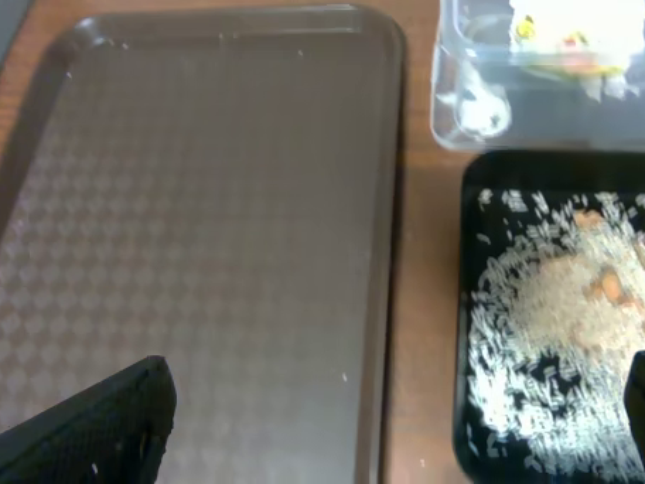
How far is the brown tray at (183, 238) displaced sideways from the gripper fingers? 14.5 cm to the left.
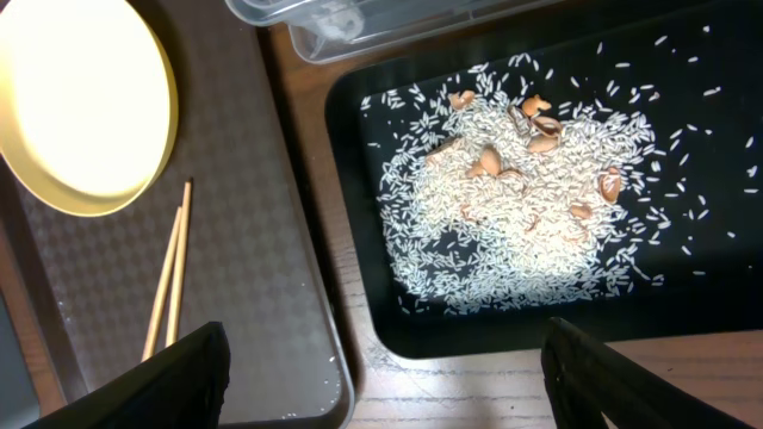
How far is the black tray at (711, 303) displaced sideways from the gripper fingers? 20.0 cm to the right.
